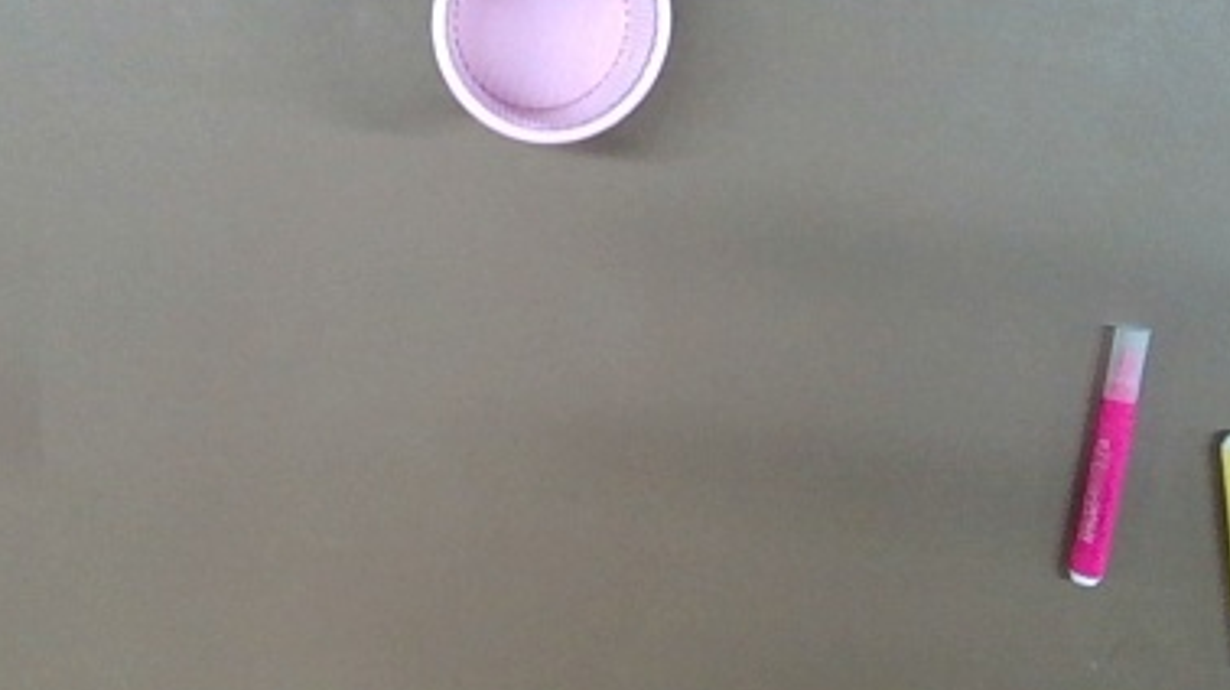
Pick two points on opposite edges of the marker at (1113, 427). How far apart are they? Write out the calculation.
Real size ≈ 13.1 cm
Edge pixels: (1084, 585), (1133, 326)
Size in the image = sqrt((1133 - 1084)^2 + (585 - 326)^2) = 264 px
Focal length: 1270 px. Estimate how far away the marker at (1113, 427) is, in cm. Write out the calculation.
Distance from the camera = focal length * real size / size in the image = 1270 * 13.1 / 264 = 63.0 cm
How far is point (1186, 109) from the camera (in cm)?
56.9
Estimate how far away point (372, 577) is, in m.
0.645
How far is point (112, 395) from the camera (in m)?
0.621
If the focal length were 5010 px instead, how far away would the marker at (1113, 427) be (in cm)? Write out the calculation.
Distance from the camera = focal length * real size / size in the image = 5010 * 13.1 / 264 = 248.6 cm
